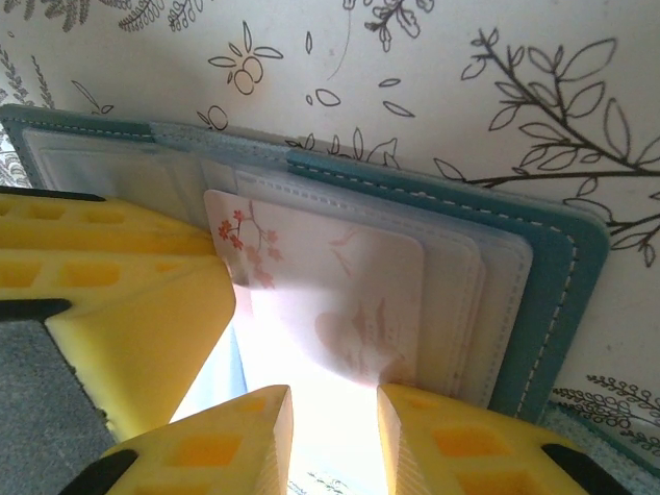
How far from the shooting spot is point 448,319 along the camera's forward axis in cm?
8.0

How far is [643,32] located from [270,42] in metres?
0.06

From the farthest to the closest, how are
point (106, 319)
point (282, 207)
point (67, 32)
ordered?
point (67, 32) > point (282, 207) > point (106, 319)

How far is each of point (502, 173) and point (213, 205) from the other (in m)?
0.06

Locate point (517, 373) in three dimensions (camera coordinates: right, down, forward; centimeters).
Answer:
(3.6, 2.4, 7.8)

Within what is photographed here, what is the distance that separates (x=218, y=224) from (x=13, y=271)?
0.04 meters

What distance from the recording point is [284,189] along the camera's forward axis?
8.5 centimetres

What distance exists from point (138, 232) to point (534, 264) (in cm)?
8.3

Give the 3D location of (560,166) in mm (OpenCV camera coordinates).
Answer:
(34, -12, 58)

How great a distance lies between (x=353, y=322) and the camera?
9.2cm

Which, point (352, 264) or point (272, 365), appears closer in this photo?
point (352, 264)

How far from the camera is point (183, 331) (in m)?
0.08

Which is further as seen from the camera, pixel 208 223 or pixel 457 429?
pixel 208 223

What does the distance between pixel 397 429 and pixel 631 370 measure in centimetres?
4.1

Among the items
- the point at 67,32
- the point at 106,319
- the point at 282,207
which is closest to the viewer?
the point at 106,319

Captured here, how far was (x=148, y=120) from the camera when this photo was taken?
10.6 centimetres

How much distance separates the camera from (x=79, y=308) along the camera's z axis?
0.212 ft

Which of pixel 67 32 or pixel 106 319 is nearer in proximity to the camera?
pixel 106 319

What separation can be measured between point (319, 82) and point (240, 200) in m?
0.03

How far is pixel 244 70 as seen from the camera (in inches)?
3.22

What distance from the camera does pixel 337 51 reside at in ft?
0.23

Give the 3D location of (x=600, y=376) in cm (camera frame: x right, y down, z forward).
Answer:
(4.8, 2.3, 7.1)

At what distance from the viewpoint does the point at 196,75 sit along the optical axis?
0.09 m
